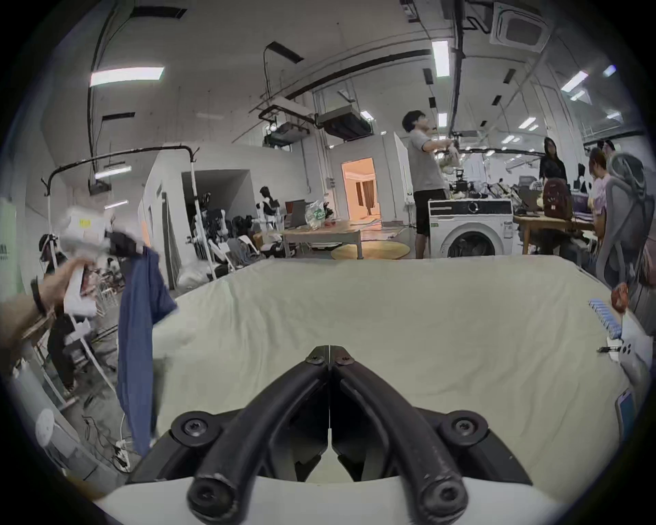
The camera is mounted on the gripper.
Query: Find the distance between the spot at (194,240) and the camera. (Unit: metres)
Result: 2.65 m
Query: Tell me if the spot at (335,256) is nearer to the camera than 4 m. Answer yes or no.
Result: yes
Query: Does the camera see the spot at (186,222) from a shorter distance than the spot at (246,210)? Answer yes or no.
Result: yes
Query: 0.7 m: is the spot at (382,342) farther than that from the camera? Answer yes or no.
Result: no
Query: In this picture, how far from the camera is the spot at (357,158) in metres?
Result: 5.72 m
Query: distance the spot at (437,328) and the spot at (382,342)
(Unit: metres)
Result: 0.14 m
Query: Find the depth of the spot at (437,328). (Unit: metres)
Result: 0.39 m
